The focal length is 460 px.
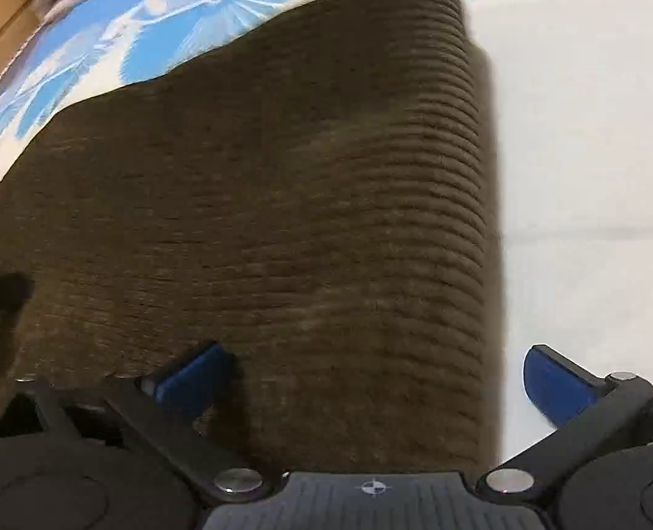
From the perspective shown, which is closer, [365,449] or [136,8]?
[365,449]

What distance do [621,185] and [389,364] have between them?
121mm

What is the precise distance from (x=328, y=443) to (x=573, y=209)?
0.125 metres

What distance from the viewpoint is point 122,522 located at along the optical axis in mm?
48

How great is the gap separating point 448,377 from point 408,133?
79 millimetres

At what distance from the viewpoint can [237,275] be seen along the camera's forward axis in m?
0.155

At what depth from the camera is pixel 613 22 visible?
191 millimetres

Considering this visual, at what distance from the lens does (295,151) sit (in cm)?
16.8

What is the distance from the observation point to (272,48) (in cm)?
19.5

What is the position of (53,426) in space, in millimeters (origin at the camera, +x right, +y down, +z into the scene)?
(-52, 31, 72)

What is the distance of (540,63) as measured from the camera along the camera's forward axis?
0.200 metres

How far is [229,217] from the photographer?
0.557 feet

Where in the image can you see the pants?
(269, 195)

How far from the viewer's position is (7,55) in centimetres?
95.5

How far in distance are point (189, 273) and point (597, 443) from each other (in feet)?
0.469

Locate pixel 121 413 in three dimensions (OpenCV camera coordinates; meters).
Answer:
(-0.040, 0.029, 0.079)

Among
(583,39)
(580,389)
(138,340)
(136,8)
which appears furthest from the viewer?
(136,8)

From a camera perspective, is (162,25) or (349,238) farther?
(162,25)
